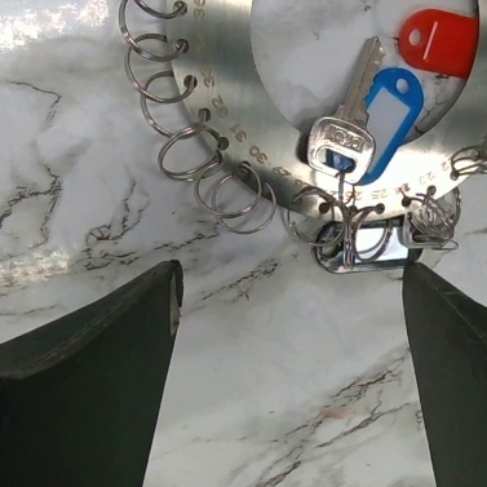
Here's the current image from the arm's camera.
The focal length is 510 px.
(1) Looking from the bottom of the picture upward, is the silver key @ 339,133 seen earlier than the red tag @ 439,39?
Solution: yes
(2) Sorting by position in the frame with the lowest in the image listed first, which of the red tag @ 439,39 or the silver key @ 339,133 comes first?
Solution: the silver key
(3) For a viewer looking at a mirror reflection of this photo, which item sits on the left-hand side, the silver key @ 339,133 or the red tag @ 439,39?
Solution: the red tag
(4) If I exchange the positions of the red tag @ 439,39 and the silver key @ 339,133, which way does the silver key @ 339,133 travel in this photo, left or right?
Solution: right
